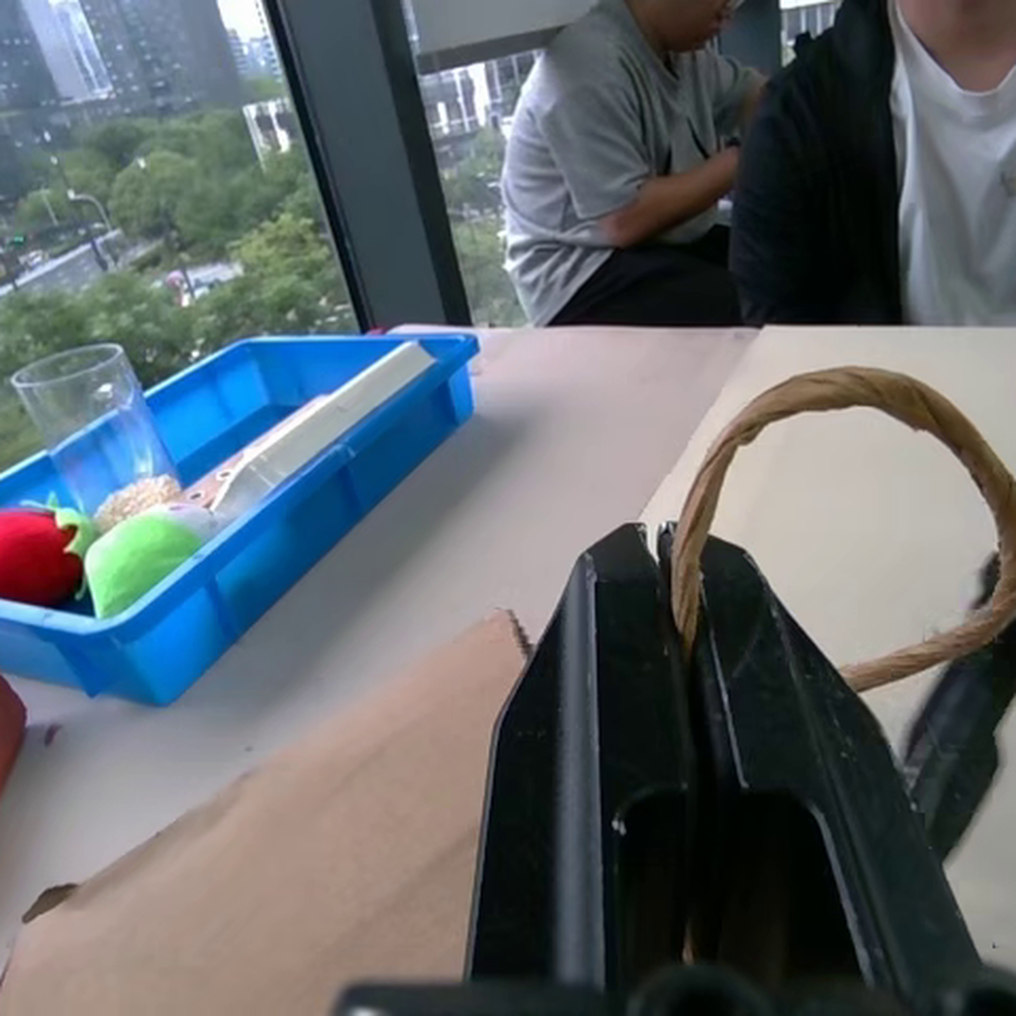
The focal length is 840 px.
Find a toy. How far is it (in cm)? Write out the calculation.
Position in the image: (147, 549)
Endpoints: (91, 592), (193, 506)
Span in pixels = √((193 - 91)² + (592 - 506)²) = 133 px
Physical span ≈ 6.3 cm
Depth = focal length · physical span / span in pixels = 840 · 6.3 / 133 = 39.8 cm
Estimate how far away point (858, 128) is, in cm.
83.9
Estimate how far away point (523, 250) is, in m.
1.220
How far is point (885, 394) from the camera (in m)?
0.074
